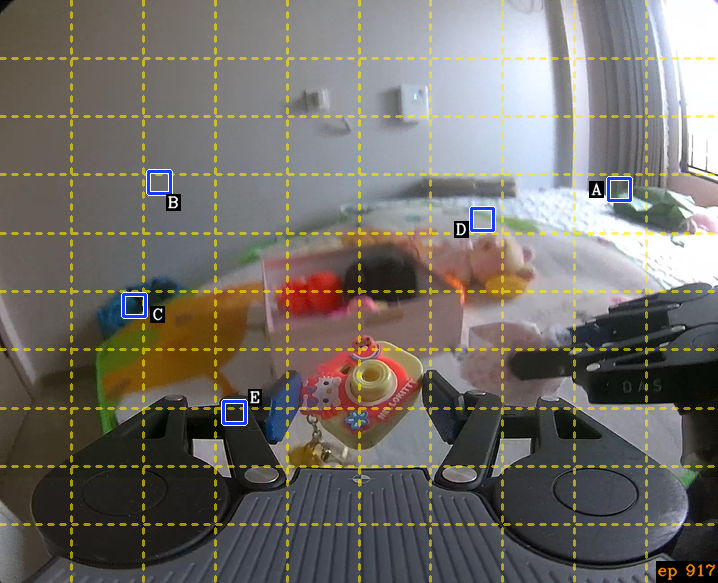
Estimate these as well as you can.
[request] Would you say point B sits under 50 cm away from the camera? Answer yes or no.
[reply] no
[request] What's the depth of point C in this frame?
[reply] approximately 106.0 cm
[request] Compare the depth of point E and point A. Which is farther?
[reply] point A
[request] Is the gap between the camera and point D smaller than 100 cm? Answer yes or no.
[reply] yes
